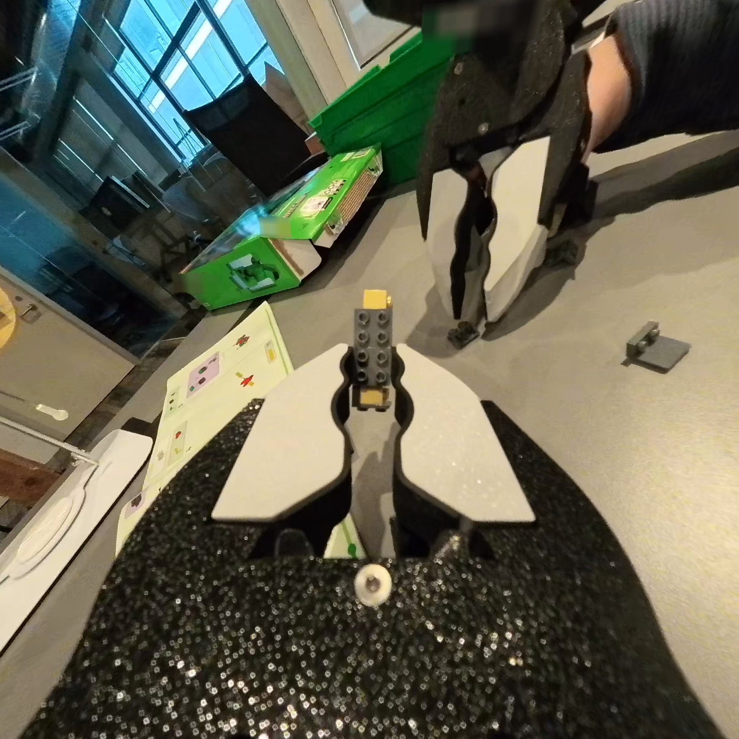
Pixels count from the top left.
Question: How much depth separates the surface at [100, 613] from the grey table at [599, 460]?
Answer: 78 mm

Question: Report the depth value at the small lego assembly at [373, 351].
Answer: 129 mm

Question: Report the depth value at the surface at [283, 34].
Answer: 3045 mm

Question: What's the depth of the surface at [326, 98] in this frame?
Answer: 3314 mm

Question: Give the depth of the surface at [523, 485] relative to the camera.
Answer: 70 mm

